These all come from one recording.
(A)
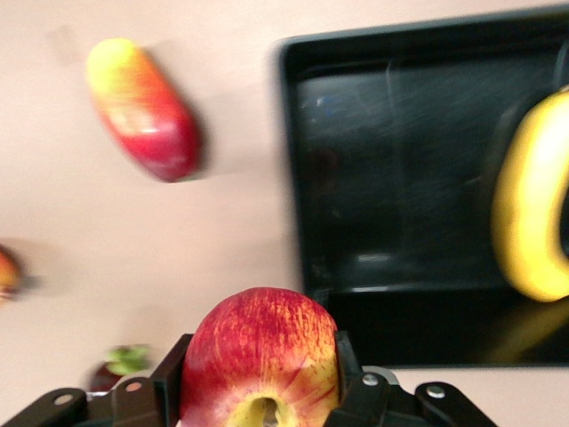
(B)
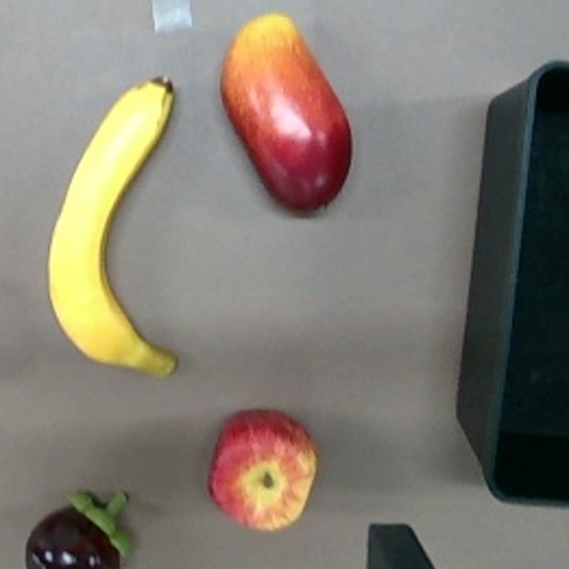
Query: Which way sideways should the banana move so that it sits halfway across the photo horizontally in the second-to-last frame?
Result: left
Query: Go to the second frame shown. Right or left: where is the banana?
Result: left
